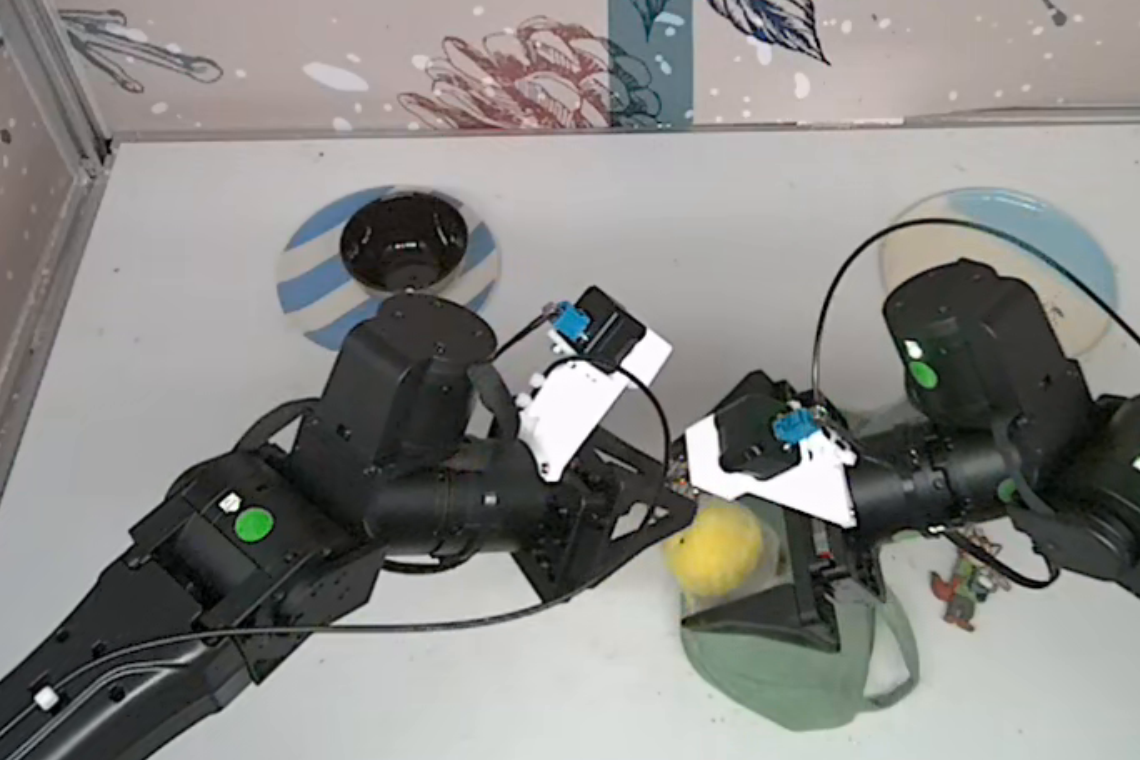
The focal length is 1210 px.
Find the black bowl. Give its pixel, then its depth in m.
(389, 229), 1.076 m
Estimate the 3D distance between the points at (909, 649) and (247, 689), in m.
0.519
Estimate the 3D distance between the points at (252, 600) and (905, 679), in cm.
54.2
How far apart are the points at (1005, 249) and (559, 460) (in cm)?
66.9
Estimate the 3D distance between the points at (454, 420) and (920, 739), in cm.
50.4
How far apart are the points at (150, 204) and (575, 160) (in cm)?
42.2
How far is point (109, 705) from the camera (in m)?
0.453
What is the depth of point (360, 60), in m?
1.227
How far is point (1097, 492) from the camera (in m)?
0.515
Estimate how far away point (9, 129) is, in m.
1.143
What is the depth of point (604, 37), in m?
1.215
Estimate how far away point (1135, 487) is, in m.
0.513
